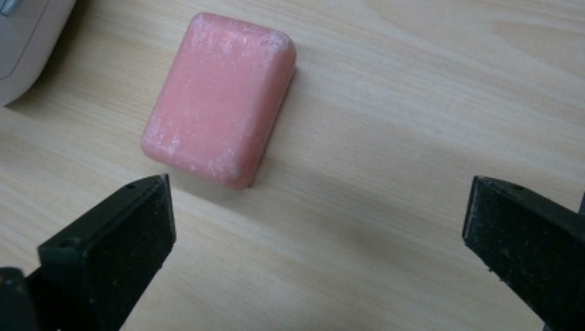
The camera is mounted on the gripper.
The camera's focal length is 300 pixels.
Q1. Width of the pink soap bar greater than 1 inch? Reply YES or NO.
A1. YES.

Q2. Estimate depth: the pink soap bar. Use a full sentence.
A2. From the lens, the pink soap bar is about 5.2 inches away.

